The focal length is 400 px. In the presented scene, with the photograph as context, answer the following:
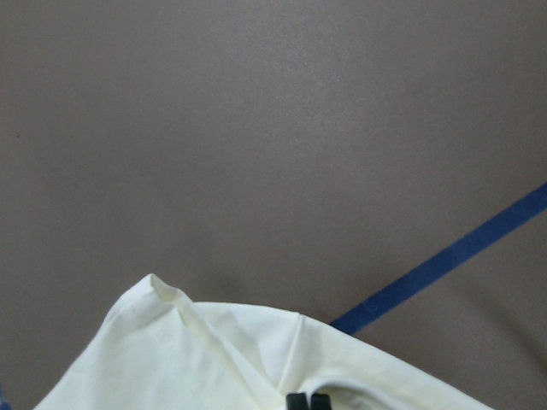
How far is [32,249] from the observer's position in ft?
0.707

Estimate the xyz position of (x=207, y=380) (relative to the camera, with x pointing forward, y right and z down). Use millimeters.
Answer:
(185, -32, 83)

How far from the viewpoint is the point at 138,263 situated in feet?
0.672

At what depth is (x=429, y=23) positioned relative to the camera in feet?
0.677

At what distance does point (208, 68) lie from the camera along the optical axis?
21.9 centimetres

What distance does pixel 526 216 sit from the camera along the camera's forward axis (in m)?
0.183

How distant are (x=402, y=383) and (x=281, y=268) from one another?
0.073 meters

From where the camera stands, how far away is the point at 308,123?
205mm

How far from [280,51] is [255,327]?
0.473 feet

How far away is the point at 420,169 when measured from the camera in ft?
0.635

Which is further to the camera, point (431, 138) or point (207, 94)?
point (207, 94)

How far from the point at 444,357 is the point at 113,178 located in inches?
7.36

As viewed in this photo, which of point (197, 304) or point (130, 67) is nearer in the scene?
point (197, 304)

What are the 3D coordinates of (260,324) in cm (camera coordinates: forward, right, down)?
(18.5, -0.7, 5.6)

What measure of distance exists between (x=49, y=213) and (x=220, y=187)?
0.319 ft

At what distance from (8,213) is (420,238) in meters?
0.221

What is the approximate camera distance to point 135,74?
0.225 metres

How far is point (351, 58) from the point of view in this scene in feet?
0.684

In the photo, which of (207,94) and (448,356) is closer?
(448,356)

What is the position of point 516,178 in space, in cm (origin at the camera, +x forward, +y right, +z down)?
(18.7, 11.4, -1.2)

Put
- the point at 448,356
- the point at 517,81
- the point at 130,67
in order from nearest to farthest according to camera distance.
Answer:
1. the point at 448,356
2. the point at 517,81
3. the point at 130,67

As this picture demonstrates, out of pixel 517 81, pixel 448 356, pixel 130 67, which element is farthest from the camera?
pixel 130 67

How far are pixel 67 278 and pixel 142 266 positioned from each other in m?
0.042
